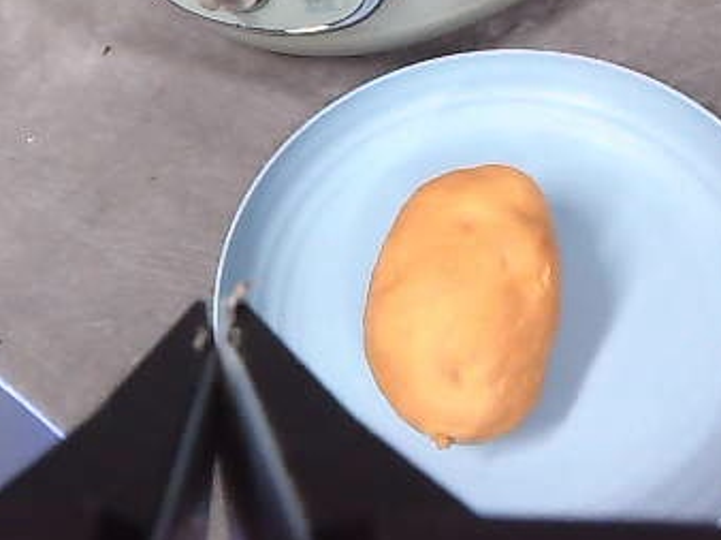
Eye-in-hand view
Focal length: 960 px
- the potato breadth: 5.9 centimeters
